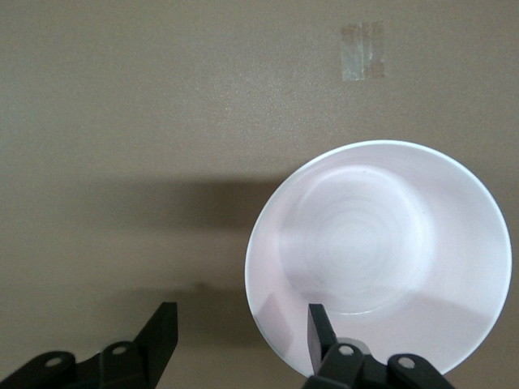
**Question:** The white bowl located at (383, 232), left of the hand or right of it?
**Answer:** right

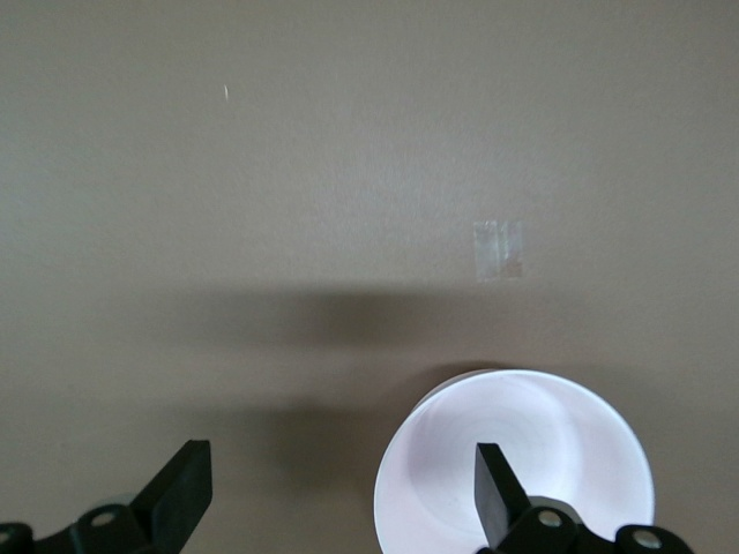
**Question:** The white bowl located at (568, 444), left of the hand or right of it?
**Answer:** right

